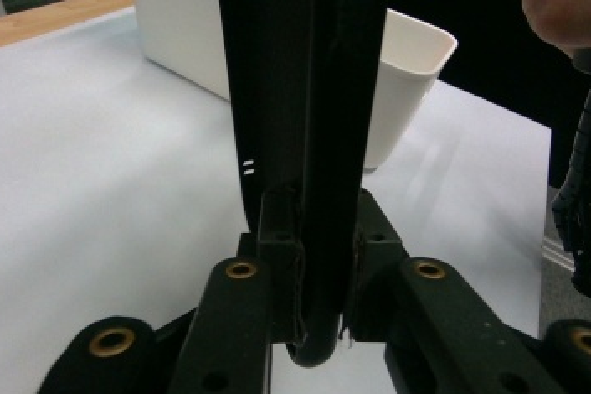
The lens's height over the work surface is 195 millimetres.
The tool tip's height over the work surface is 111 millimetres.
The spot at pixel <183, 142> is 0 millimetres above the work surface.
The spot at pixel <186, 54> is 32 millimetres above the work surface.
